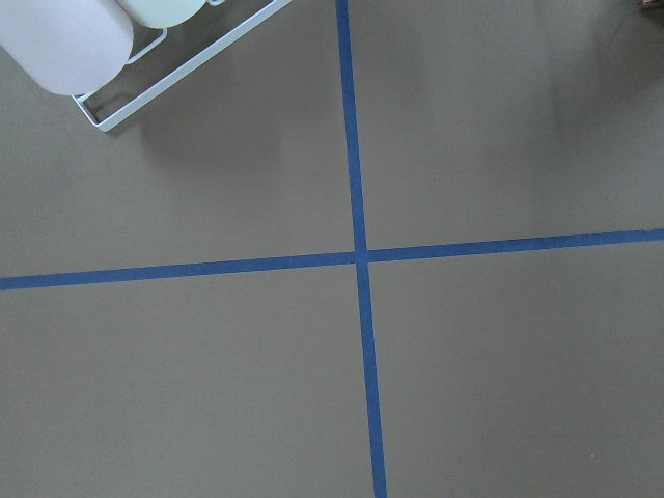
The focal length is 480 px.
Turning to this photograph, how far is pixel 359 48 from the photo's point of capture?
40.8cm

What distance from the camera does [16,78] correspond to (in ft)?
1.341

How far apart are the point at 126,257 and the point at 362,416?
0.758ft

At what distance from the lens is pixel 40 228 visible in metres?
0.398

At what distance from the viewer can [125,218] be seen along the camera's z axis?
0.398 metres

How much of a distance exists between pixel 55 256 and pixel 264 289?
17.4 centimetres

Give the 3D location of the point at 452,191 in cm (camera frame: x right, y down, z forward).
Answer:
(9.9, -5.0, 39.8)

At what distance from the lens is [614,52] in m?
0.405

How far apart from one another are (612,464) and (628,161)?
24.4 centimetres

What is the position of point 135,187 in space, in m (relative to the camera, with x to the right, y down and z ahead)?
(-0.163, -0.054, 0.400)

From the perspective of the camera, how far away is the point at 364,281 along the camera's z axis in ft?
1.288

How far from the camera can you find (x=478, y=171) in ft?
1.308

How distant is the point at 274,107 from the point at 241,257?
0.129 meters

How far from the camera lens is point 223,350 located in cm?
38.9

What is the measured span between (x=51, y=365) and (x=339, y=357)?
0.765ft

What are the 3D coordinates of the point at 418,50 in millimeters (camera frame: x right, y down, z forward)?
(73, -170, 407)

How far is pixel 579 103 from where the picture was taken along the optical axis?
402 mm
